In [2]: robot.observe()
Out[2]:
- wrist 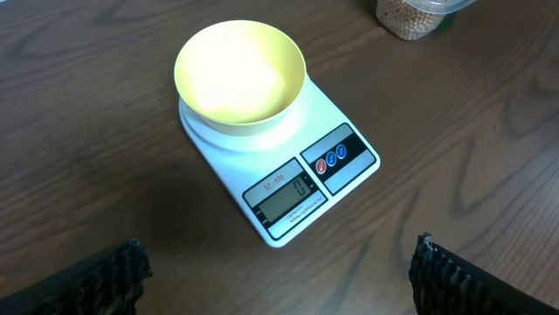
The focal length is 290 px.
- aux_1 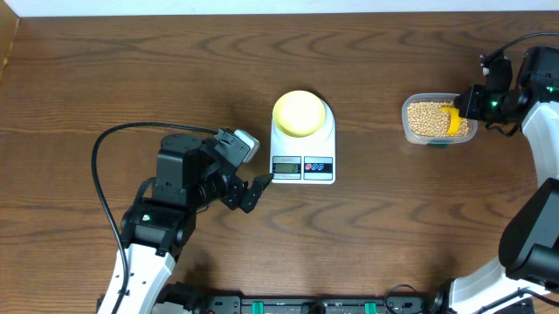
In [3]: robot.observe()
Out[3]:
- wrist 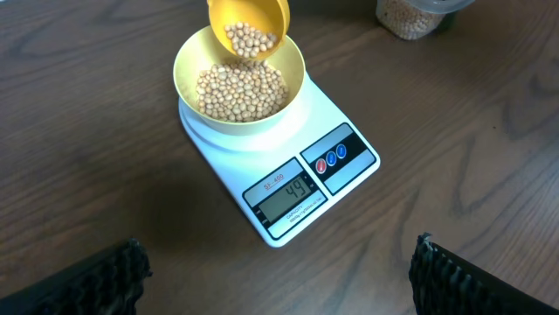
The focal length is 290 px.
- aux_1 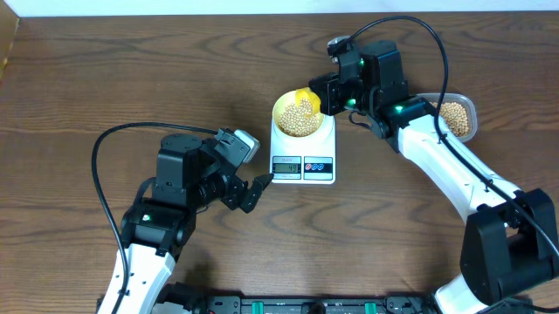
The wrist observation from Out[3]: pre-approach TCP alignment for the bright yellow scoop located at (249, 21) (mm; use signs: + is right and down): -30, -70
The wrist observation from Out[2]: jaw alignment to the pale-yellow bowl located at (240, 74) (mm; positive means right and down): -44, -19
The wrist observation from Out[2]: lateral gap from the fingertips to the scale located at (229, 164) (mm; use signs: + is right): -52
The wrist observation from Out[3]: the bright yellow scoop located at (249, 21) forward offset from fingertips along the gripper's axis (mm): 217
